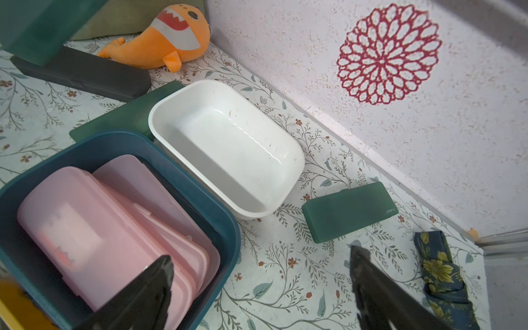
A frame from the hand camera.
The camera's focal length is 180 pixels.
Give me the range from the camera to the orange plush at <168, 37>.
approx. 37.9 cm
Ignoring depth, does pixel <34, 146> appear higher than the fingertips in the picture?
yes
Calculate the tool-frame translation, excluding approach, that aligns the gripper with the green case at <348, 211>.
right by 16.2 cm and down by 14.6 cm
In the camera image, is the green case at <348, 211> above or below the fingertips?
above
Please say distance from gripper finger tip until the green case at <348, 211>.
approx. 30.4 cm
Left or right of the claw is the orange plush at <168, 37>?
left
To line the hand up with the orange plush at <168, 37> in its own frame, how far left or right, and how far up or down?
left by 19.6 cm and up by 13.1 cm
